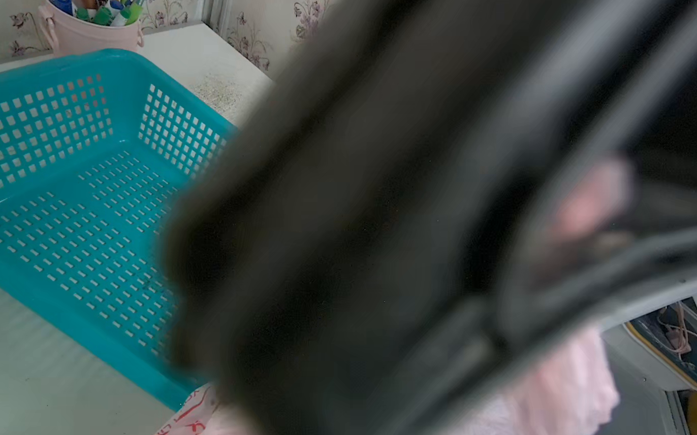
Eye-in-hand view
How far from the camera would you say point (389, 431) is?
I'd say 0.063 m.
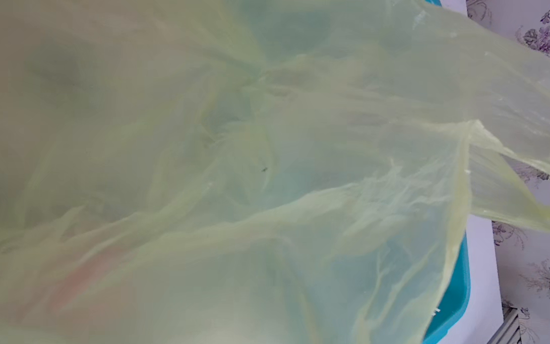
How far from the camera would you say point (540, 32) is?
I'd say 0.577 m.
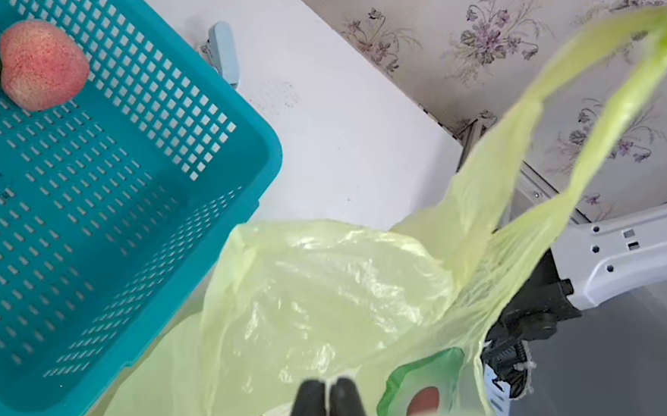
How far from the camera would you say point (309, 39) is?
I'd say 0.667 m.
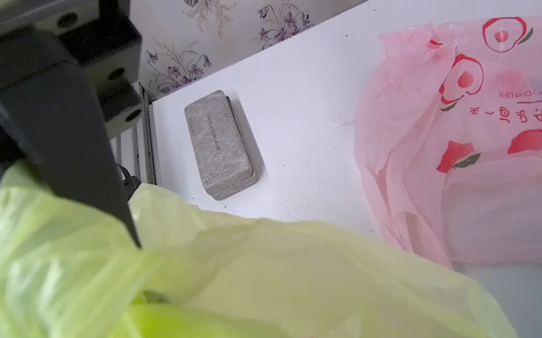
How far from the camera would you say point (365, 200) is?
I'd say 0.412 m.
